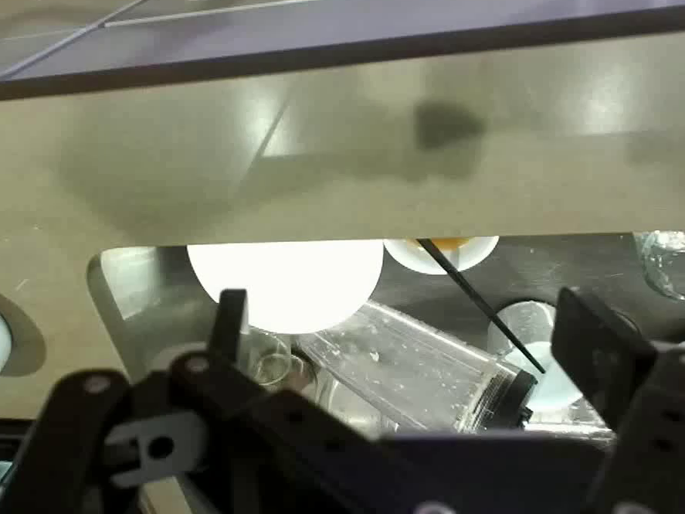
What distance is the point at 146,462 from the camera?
11.1 cm

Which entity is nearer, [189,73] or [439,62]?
[439,62]

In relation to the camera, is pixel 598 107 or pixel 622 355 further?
pixel 598 107

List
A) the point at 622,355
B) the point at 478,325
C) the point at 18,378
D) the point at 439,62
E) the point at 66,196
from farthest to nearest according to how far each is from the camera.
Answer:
the point at 478,325 → the point at 18,378 → the point at 66,196 → the point at 439,62 → the point at 622,355

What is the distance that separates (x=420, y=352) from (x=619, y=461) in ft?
1.323

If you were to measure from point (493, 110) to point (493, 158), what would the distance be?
0.023 meters

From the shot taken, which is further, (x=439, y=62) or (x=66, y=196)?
(x=66, y=196)

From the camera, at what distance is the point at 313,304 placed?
478 millimetres

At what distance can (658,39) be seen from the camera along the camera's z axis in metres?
0.235

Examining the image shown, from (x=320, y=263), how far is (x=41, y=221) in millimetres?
212

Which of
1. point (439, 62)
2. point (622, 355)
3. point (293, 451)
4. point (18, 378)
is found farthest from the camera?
point (18, 378)

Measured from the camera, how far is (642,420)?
95 millimetres

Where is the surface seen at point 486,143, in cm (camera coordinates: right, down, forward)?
(6.6, -5.3, 26.8)

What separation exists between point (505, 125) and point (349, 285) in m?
0.231

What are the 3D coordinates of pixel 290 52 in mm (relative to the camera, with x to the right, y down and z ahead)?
(-25, -99, 272)

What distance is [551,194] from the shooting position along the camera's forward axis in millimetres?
279

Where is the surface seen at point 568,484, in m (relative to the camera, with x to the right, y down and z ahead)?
(0.034, 0.034, 0.088)

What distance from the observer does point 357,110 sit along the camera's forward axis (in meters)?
0.266

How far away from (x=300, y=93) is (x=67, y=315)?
230 mm

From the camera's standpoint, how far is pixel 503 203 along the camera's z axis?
285mm

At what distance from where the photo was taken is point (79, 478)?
82 millimetres

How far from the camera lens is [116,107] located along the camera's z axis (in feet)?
0.914

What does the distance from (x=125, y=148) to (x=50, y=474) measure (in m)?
0.239
